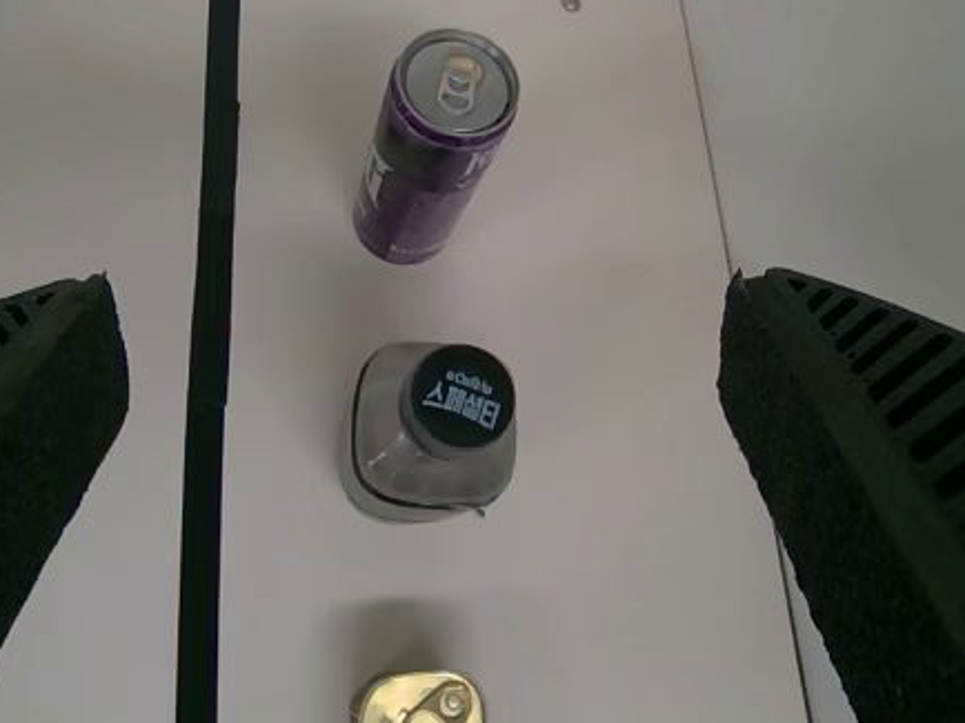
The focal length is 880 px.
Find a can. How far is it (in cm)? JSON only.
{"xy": [452, 92], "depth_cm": 37.4}
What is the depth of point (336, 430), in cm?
45.6
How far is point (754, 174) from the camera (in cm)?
53.7
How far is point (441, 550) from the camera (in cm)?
44.7
